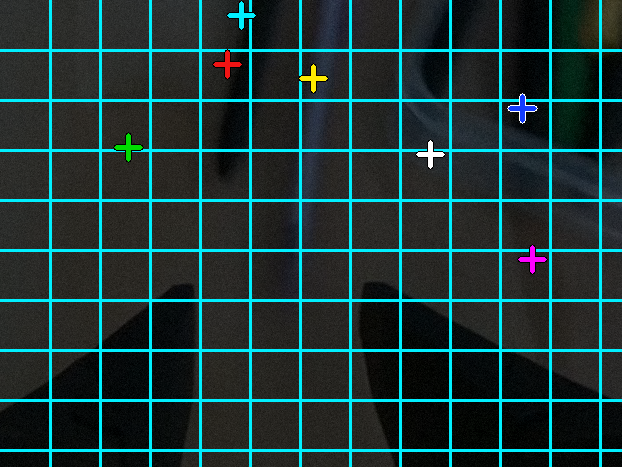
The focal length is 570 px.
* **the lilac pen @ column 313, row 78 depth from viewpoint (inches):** 7.0
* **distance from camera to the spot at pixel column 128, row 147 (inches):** 6.5
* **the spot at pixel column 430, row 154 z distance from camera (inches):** 7.0
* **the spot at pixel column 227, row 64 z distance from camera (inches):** 6.9
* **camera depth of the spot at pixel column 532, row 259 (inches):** 6.8
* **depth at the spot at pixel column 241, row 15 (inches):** 7.1
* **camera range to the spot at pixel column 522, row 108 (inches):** 7.0
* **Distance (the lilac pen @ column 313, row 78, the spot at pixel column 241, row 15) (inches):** 1.3
